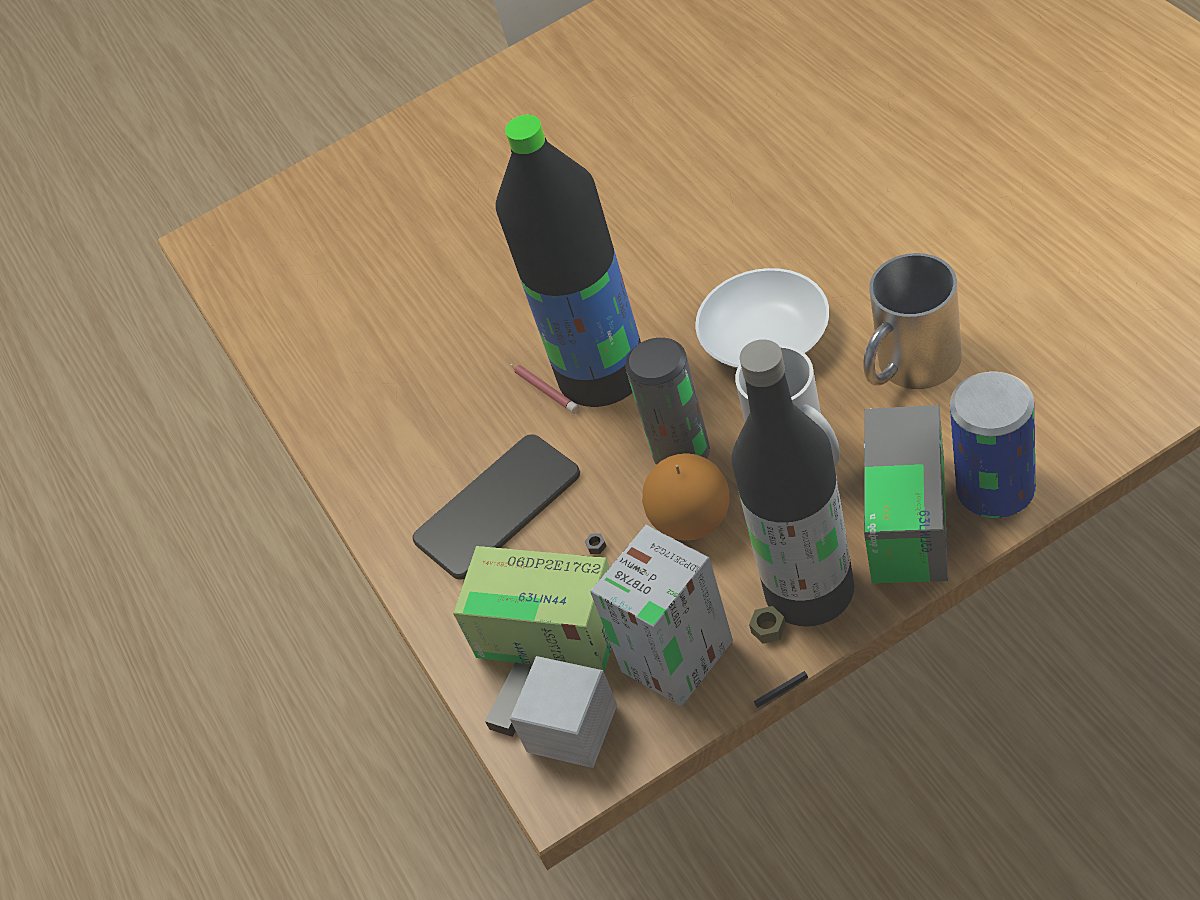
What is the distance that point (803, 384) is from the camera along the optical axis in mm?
1472

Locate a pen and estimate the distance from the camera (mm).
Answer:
(545, 388), 1607 mm

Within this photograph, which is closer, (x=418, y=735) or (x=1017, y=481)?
(x=1017, y=481)

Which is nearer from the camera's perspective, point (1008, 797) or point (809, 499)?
point (809, 499)

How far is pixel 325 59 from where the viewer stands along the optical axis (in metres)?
3.544

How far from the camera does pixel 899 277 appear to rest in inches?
59.45

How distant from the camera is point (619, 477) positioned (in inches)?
60.33

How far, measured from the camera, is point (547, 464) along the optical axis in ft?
5.082

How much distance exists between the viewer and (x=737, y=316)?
1616 millimetres

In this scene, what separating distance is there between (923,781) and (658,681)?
1.015 metres

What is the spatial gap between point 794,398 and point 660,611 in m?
0.239

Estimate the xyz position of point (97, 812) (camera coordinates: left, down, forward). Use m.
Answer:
(0.750, 0.541, 2.512)

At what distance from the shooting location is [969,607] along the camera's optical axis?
2413 millimetres

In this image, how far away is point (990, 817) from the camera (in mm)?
2214

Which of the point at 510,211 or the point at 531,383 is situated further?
the point at 531,383

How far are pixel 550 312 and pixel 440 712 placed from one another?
1138mm

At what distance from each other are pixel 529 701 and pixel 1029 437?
452 mm

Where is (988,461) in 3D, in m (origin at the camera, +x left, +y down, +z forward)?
(-0.313, 0.009, 1.355)

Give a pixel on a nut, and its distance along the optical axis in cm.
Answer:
[595, 539], 149.1 cm
